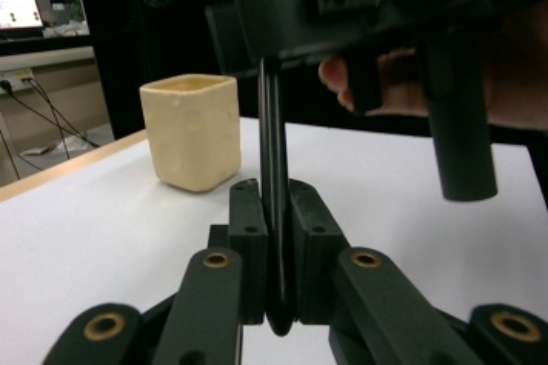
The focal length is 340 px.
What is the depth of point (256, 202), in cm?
9.6
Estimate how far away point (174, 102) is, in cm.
31.5
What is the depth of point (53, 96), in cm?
144.4
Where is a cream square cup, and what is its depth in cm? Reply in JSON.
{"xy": [190, 102], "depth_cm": 31.1}
